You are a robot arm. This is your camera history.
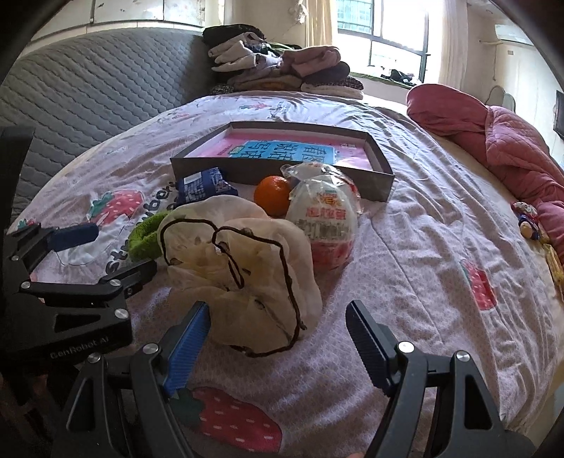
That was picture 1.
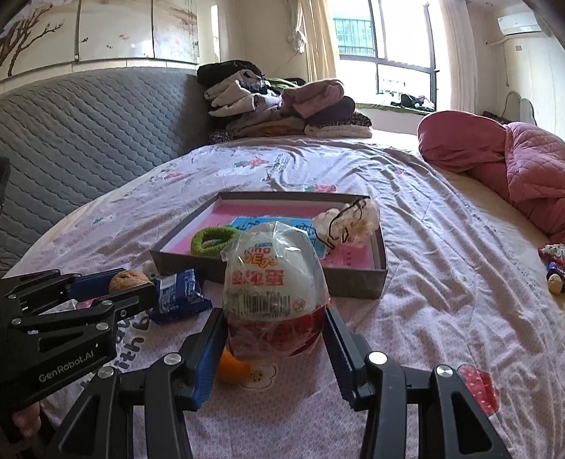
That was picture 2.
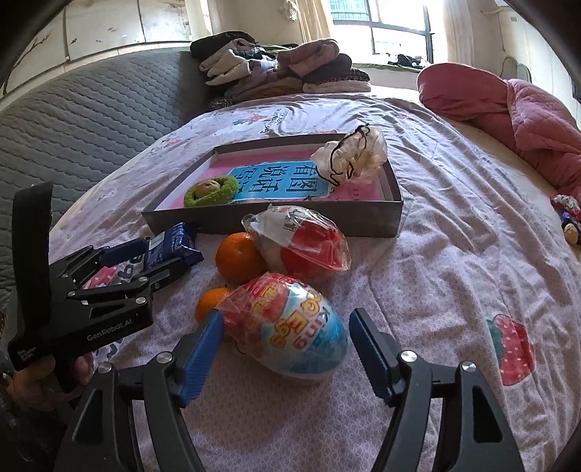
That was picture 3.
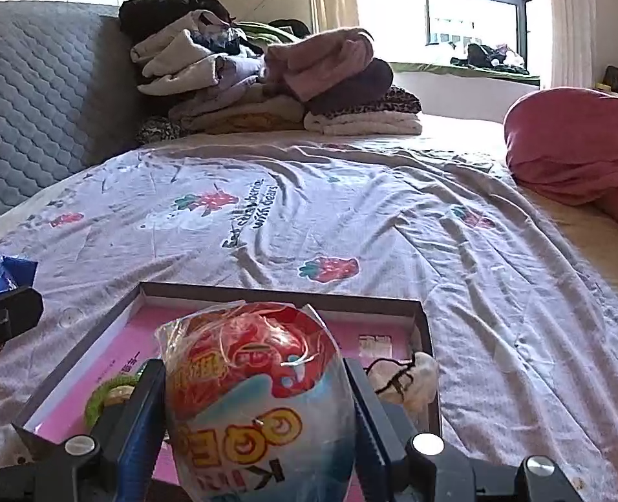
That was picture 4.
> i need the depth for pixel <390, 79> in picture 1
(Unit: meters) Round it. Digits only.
1.90
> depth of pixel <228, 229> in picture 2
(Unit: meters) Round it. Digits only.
0.34
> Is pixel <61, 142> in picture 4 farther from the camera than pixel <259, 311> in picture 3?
Yep
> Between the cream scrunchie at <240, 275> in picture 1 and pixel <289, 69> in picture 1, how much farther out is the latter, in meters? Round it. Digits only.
0.91
